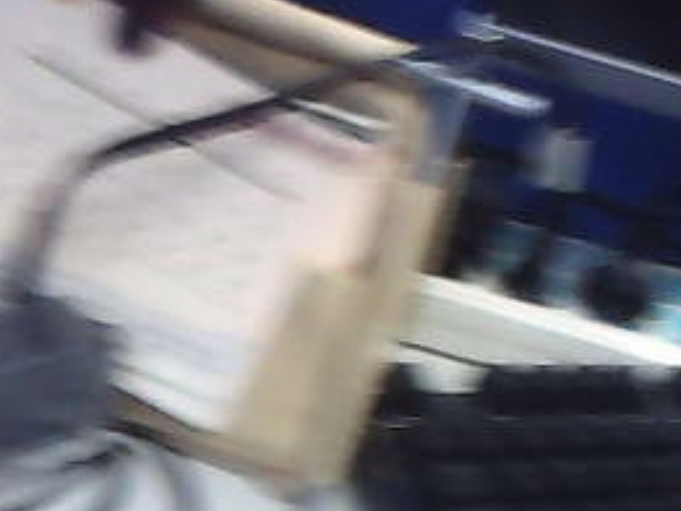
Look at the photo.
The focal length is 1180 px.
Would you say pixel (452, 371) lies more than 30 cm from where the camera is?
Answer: Yes.
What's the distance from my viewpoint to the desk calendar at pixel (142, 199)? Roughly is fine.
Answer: 41 cm.
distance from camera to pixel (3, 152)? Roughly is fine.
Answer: 42 cm.
